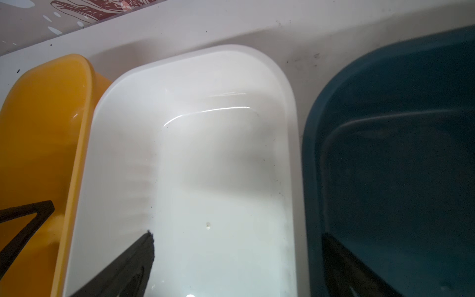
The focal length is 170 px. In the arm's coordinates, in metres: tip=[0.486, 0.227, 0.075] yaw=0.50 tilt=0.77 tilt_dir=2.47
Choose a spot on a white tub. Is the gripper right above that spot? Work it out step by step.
White tub: pixel (205, 167)
Where the gripper would land: (255, 223)
Gap right in the picture ≈ -0.048 m
Gap up in the picture ≈ 0.045 m
Picture right, in the arm's axes = (cos(yaw), sin(yaw)) = (cos(0.50), sin(0.50)) = (0.878, 0.479)
Picture up, in the arm's axes = (-sin(yaw), cos(yaw)) = (-0.479, 0.878)
Move = gap right × picture right + gap up × picture up = -0.048 × (0.878, 0.479) + 0.045 × (-0.479, 0.878) = (-0.064, 0.017) m
Target = tip + move = (0.486, 0.227) + (-0.064, 0.017) = (0.422, 0.244) m
Length of the move = √((-0.064)² + 0.017²) = 0.066 m
Lined up (within 0.02 m)? 0.066 ≥ 0.02, so no
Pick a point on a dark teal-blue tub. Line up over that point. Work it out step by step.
Dark teal-blue tub: pixel (398, 167)
Where the gripper would land: (255, 223)
Gap right in the picture ≈ 0.105 m
Gap up in the picture ≈ 0.040 m
Picture right, in the arm's axes = (cos(yaw), sin(yaw)) = (cos(0.50), sin(0.50)) = (0.878, 0.479)
Picture up, in the arm's axes = (-sin(yaw), cos(yaw)) = (-0.479, 0.878)
Move = gap right × picture right + gap up × picture up = 0.105 × (0.878, 0.479) + 0.040 × (-0.479, 0.878) = (0.073, 0.085) m
Target = tip + move = (0.486, 0.227) + (0.073, 0.085) = (0.559, 0.312) m
Length of the move = √(0.073² + 0.085²) = 0.112 m
Lined up before moving (within 0.02 m)? 0.112 ≥ 0.02, so no
